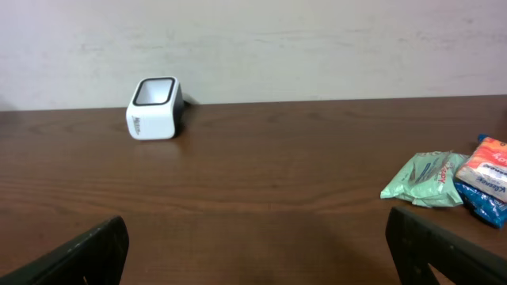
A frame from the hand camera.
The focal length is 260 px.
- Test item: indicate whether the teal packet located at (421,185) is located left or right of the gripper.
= right
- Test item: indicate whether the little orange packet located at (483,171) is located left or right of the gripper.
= right
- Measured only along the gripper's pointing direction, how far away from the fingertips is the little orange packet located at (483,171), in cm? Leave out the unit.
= 17.7
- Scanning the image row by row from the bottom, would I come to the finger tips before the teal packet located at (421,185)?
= yes
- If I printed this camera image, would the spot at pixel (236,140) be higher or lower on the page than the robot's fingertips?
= higher
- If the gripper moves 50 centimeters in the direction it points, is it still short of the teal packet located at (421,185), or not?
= no
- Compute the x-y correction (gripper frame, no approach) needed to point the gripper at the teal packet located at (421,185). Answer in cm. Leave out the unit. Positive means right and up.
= [20.6, -10.6]
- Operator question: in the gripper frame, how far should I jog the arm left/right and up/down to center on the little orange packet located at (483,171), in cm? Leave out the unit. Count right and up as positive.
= [26.0, -7.8]
